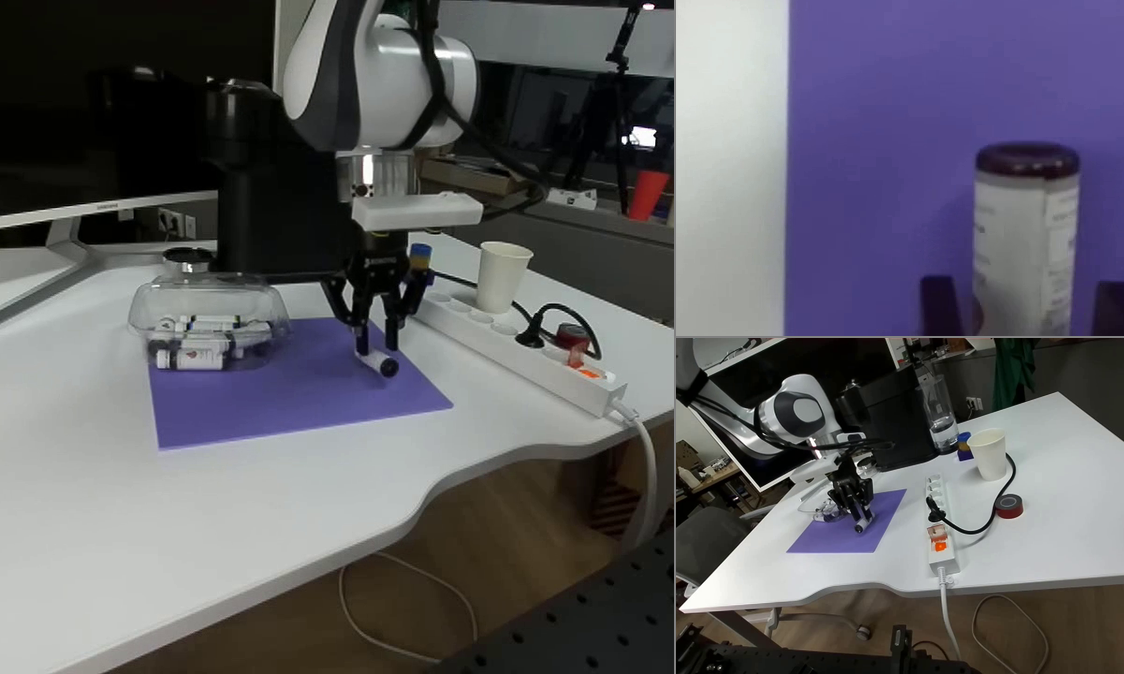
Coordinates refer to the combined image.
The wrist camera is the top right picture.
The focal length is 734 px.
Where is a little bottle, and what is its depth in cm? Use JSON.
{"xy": [1021, 281], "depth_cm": 17.1}
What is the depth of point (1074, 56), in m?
0.192
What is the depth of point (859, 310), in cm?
20.4
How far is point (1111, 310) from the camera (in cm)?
16.1
